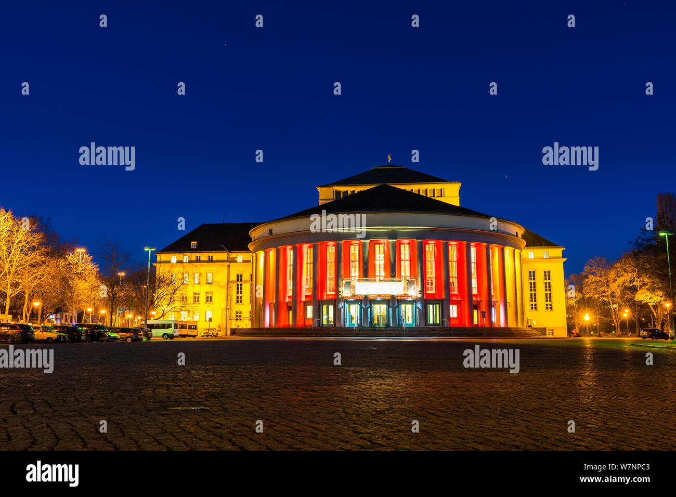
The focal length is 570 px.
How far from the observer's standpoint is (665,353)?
25500 millimetres

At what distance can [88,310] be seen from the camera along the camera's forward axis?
75.8 metres

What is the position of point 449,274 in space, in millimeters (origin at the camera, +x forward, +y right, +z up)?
(65312, 12787, -3025)

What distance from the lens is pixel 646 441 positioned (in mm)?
5930

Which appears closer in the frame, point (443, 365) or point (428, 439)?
point (428, 439)

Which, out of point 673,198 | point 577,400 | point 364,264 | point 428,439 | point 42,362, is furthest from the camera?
point 673,198

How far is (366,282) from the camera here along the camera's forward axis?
63.3 metres

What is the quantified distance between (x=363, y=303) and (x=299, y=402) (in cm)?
5523

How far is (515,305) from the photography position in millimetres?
73000

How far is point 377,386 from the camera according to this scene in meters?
11.0

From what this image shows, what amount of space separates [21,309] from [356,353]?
65394 mm

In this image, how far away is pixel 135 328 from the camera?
5700cm

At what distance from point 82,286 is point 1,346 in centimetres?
3294

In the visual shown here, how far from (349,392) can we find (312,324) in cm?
5580

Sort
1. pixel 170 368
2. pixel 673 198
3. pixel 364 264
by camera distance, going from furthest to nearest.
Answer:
pixel 673 198, pixel 364 264, pixel 170 368

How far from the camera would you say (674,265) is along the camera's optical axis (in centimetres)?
4500

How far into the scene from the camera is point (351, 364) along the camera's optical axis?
1691 cm

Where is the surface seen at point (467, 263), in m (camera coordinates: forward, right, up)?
(65.81, 15.00, -1.78)

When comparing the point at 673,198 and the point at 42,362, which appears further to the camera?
the point at 673,198

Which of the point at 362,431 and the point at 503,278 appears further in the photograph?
the point at 503,278

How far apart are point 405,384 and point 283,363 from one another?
6920 millimetres

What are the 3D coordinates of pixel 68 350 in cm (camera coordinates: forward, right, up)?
(2797, -1330, -501)

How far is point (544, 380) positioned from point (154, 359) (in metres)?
13.1
